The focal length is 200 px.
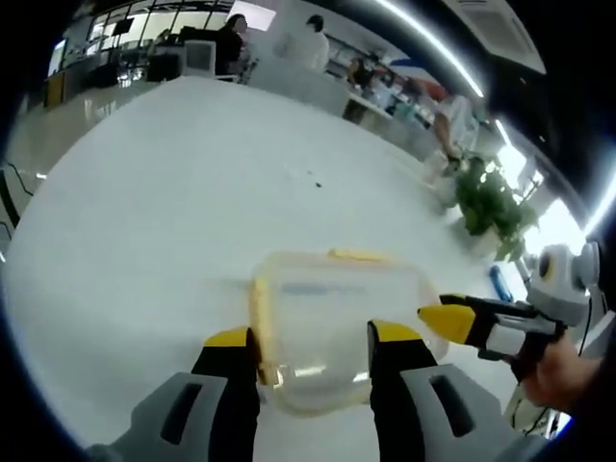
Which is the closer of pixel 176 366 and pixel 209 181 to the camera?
pixel 176 366

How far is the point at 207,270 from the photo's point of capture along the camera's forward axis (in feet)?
0.56

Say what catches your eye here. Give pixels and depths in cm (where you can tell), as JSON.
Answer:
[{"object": "clear plastic container", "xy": [336, 308]}, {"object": "potted plant", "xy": [492, 206]}, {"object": "white table", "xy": [173, 212], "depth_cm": 19.0}]

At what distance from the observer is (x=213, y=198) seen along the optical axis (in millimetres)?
228

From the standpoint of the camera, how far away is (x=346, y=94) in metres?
0.78

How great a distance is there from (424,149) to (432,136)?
12.4 centimetres

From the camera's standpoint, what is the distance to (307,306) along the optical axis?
0.19 m

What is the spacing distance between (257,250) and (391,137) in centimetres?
252.2

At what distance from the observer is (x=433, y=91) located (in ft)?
12.00

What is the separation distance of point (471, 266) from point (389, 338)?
1.870 feet

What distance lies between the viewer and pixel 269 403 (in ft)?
0.37

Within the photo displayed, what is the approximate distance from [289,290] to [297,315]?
27mm

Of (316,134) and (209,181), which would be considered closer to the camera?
(209,181)

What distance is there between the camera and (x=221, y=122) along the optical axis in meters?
0.36

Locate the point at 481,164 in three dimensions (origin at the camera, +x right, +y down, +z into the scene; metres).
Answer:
(0.535, -0.215, 0.459)

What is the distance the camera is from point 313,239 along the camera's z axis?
259 mm

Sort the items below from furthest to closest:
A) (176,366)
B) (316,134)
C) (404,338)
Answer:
(316,134) > (176,366) > (404,338)

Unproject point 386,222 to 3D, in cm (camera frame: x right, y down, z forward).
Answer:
(13.7, -1.7, 36.8)
